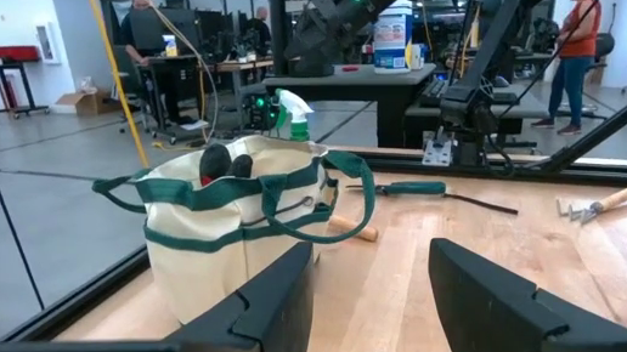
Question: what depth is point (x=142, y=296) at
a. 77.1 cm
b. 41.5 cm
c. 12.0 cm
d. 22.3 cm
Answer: b. 41.5 cm

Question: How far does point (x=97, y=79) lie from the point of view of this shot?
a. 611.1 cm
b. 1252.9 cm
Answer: a. 611.1 cm

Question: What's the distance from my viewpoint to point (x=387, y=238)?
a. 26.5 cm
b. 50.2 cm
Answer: b. 50.2 cm

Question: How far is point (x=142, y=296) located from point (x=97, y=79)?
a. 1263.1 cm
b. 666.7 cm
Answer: b. 666.7 cm

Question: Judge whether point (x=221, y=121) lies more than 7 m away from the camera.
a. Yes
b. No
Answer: b. No

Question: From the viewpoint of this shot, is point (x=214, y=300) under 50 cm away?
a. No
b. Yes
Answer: b. Yes

